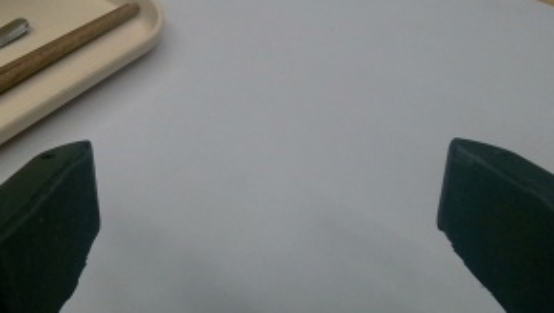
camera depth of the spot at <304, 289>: 5.5 inches.
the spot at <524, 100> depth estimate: 9.6 inches.
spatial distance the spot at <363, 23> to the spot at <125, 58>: 6.1 inches.
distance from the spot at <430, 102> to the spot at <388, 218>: 3.4 inches.
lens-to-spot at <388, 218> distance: 6.6 inches.
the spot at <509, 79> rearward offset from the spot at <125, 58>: 2.8 inches.
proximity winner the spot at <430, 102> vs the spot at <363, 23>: The spot at <430, 102>.
